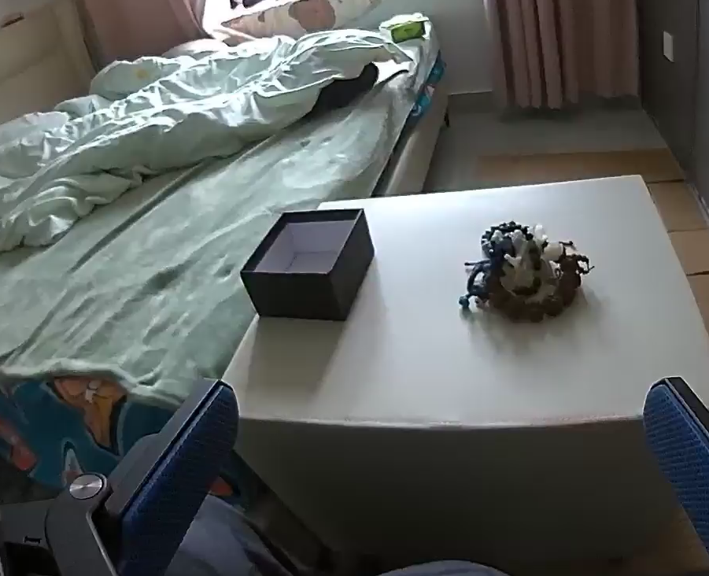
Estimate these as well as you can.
Estimate depth: the open dark box at x=308, y=275. Reply in plain English.
The open dark box at x=308, y=275 has a depth from the camera of 44.4 centimetres.
depth from camera for the spot at pixel x=110, y=397
Reply in plain English.
Relative to the camera, the spot at pixel x=110, y=397 sits at a depth of 48.4 centimetres.
Depth reading at the spot at pixel x=559, y=205? Reply in plain English.
The scene depth at the spot at pixel x=559, y=205 is 51.9 centimetres.
